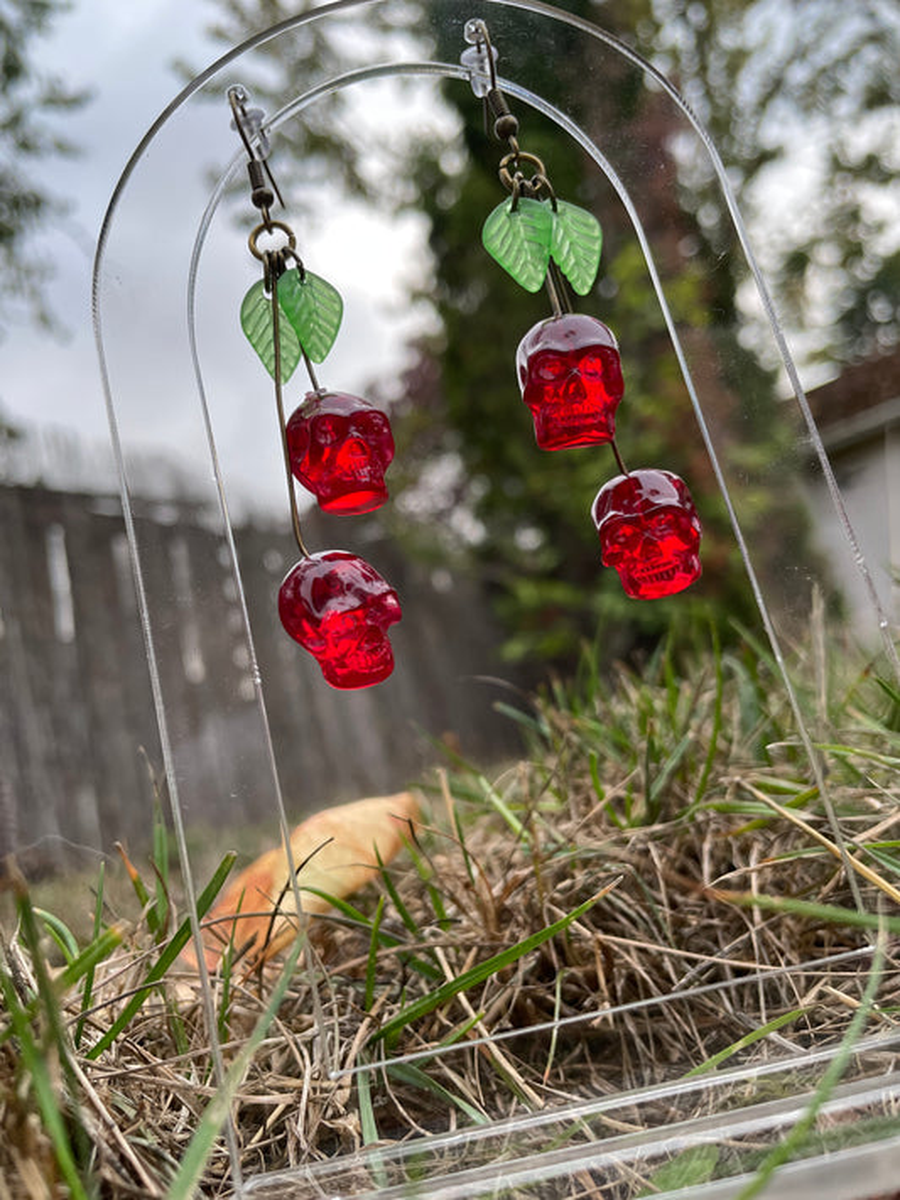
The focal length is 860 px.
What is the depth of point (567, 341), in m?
0.09
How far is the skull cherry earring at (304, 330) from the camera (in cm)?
9.2
